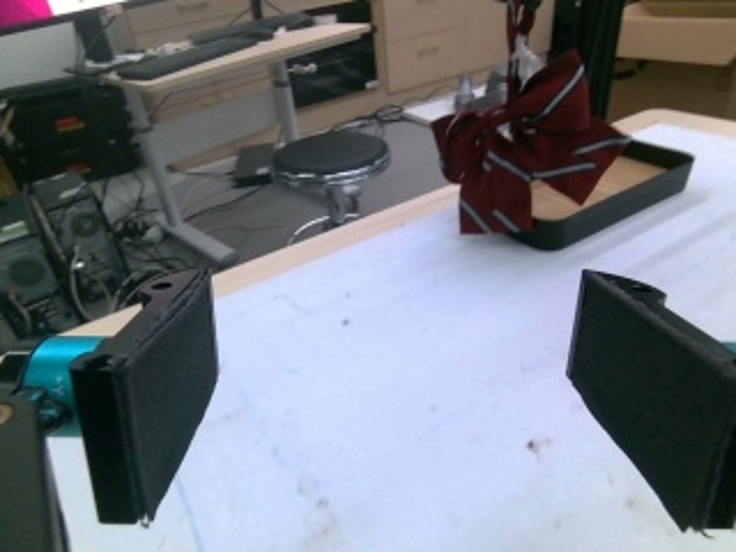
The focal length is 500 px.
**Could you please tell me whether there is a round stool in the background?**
Yes, there is a round stool with a dark seat in the background.

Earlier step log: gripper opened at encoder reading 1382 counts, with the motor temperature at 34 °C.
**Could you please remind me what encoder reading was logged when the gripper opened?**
The encoder reading logged when the gripper opened was 1382 counts.

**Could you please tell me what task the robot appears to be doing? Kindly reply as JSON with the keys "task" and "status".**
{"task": "handling a striped fabric item near a shallow tray", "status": "gripper open and holding nothing"}

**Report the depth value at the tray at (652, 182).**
~1.5 feet

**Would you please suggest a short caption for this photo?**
Open robot gripper over a white-topped table

